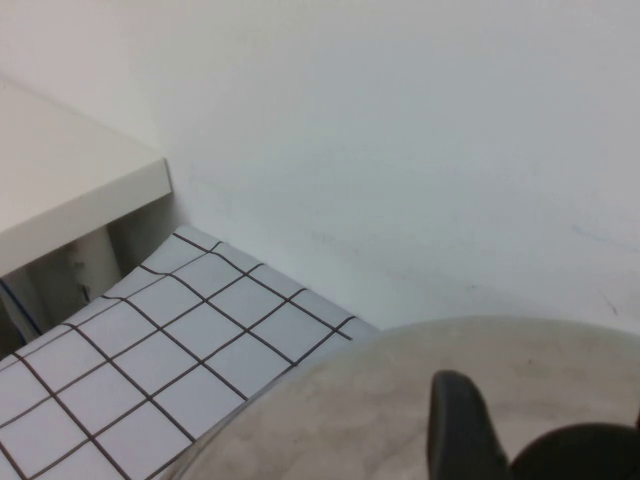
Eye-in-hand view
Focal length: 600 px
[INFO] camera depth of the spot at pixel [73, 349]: 40 cm
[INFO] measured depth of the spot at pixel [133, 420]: 36 cm
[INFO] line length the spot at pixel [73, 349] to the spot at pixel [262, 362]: 13 cm
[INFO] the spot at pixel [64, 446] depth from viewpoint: 34 cm
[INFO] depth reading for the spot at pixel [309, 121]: 35 cm
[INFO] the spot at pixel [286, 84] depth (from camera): 35 cm
